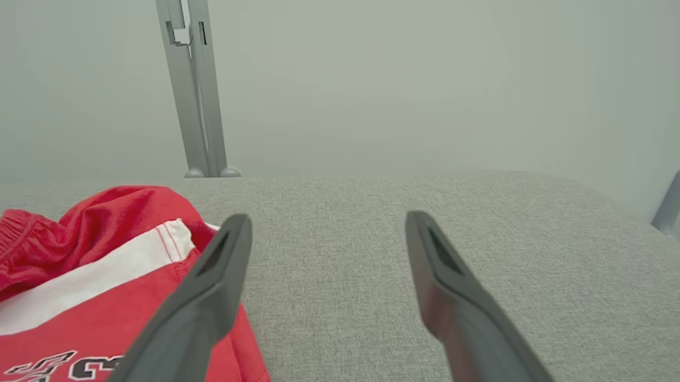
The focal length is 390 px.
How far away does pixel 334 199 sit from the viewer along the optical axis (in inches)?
15.32

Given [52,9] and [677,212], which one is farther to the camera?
[677,212]

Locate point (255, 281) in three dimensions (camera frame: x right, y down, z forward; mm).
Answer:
(-60, 65, 274)

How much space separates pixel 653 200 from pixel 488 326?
1008mm

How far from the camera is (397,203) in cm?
38.6

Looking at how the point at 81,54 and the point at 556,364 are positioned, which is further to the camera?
the point at 81,54

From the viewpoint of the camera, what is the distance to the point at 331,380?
0.212 m

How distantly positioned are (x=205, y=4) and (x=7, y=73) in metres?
0.367

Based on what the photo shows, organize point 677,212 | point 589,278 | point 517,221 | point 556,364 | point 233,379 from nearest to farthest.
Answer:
point 233,379 → point 556,364 → point 589,278 → point 517,221 → point 677,212

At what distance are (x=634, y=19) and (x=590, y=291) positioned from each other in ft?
1.996

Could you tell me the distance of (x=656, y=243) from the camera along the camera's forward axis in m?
0.352

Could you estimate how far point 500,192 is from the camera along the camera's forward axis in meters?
0.418

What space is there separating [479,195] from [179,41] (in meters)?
0.526

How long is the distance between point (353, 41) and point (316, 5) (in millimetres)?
84

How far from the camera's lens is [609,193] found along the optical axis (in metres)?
0.835

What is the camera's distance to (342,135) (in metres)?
0.727

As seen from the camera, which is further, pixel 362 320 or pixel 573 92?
pixel 573 92

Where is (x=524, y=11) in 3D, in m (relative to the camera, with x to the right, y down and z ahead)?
(0.301, -0.294, 0.648)

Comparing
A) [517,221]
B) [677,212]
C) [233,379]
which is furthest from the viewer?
[677,212]

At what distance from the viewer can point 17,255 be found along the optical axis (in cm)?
21.9

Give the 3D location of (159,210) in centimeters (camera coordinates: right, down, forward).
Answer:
(-12.0, 1.3, 25.1)

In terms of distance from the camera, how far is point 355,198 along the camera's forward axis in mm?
391

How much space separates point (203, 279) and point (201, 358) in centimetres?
1.7
